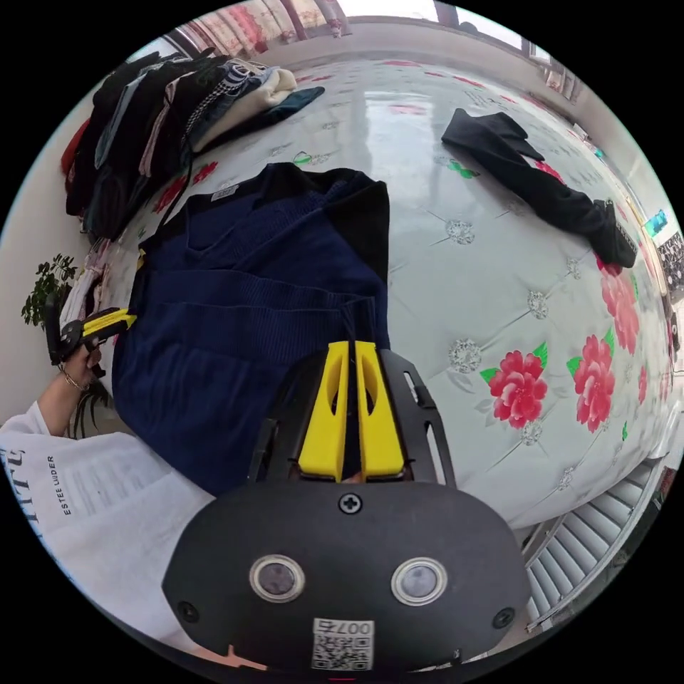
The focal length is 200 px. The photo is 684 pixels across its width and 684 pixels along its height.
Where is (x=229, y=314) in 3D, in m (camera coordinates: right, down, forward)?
(-0.148, -0.044, 0.244)

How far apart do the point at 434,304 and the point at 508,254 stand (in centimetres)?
14.3

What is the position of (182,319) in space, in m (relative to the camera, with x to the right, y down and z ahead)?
(-0.251, -0.044, 0.259)

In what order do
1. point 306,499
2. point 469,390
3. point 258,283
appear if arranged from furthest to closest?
point 258,283 → point 469,390 → point 306,499

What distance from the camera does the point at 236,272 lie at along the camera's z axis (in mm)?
251

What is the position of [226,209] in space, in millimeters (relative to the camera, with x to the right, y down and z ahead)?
(-211, -256, 287)

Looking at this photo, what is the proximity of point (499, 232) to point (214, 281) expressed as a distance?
1.379ft

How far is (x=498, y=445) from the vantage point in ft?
0.577

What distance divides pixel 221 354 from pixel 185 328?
0.092 m

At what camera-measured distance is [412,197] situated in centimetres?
22.4

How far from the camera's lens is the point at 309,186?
243 mm

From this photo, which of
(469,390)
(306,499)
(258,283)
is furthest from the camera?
(258,283)

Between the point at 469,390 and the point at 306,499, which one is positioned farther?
the point at 469,390

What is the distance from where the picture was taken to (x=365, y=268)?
217mm

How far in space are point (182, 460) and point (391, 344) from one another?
36.3 centimetres

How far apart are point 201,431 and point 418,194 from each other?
460 millimetres

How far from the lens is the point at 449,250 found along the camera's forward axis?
0.688 feet

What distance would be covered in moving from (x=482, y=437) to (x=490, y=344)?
4.22 inches

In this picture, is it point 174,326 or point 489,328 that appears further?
point 174,326

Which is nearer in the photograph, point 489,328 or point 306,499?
point 306,499

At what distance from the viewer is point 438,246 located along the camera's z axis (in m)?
0.212

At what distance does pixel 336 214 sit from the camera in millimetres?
228

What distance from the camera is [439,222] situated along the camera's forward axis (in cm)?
21.5
